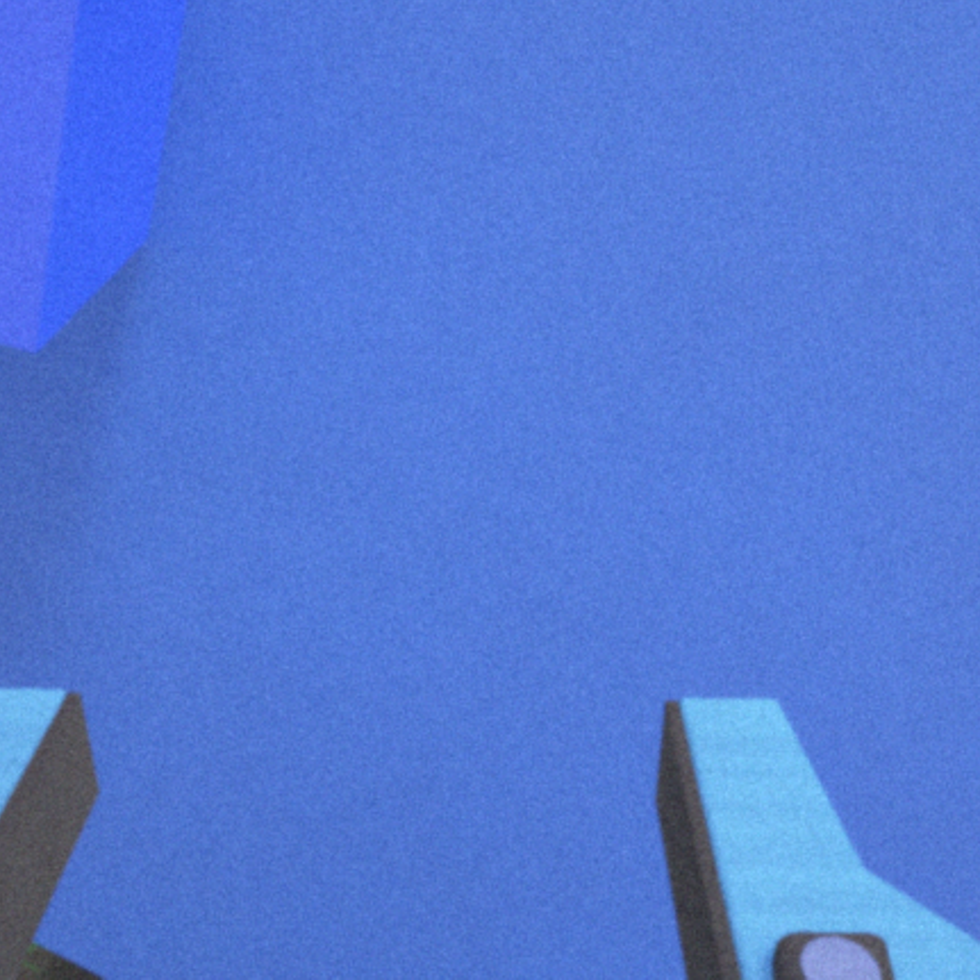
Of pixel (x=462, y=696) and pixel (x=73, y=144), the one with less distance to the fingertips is pixel (x=73, y=144).
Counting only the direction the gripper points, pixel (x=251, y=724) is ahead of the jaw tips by 10 centimetres.
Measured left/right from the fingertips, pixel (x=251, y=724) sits 4 centimetres to the left.
